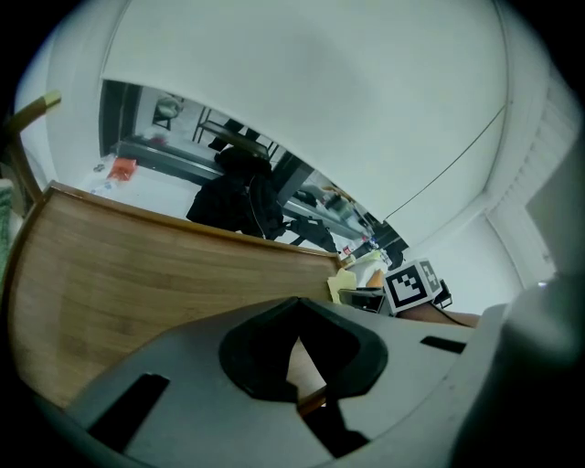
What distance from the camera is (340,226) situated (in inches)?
49.59

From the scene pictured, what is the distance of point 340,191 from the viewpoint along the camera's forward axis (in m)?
1.389

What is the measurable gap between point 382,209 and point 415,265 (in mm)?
882

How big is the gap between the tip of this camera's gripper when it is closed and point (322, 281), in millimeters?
207

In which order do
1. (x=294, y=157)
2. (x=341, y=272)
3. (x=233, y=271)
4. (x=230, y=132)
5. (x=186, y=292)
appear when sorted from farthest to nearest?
(x=230, y=132) > (x=294, y=157) > (x=341, y=272) > (x=233, y=271) > (x=186, y=292)

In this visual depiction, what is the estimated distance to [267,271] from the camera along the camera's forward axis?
9.18 inches

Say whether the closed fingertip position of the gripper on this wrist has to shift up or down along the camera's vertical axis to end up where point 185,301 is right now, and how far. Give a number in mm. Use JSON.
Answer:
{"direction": "down", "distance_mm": 32}

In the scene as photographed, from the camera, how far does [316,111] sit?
372 mm

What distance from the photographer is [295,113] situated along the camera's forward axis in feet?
1.205

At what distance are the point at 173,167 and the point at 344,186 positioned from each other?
82.2 cm

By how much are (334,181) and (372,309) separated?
56.4 cm

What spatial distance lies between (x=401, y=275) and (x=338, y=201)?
4.434 ft

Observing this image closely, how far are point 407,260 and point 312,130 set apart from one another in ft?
8.760

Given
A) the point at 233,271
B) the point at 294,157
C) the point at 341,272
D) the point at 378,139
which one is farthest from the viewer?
the point at 294,157

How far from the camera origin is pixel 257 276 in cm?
21.7

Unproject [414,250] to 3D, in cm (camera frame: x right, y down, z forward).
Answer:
(209.3, 32.6, 198.5)

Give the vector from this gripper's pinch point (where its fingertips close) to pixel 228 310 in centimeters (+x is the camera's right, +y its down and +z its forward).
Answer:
(-10.0, 5.2, 5.2)

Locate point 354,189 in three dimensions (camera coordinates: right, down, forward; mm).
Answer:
(313, -230, 690)

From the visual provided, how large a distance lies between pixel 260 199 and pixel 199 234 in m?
0.429

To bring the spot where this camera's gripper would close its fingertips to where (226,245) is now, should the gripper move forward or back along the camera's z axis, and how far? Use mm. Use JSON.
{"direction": "forward", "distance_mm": 99}

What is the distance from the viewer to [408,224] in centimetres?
120.4

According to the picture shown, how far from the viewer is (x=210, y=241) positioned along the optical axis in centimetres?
19.4

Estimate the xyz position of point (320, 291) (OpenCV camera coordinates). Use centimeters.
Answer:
(5.3, 12.8, 28.4)

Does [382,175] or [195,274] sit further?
[382,175]

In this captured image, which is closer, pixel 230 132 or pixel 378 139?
pixel 378 139

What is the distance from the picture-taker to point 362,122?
1.358 ft

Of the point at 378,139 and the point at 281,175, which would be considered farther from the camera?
the point at 281,175
